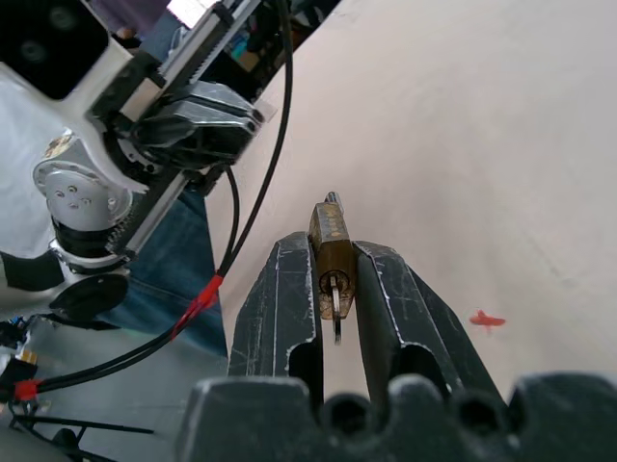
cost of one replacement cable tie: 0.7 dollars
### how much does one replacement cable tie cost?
0.7 dollars

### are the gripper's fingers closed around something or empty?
they're closed around a small object.

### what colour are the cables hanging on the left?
the cables are black.

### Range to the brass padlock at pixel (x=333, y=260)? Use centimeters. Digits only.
9.3

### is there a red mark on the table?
yes, there is

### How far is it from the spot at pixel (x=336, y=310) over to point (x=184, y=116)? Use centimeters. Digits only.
8.8

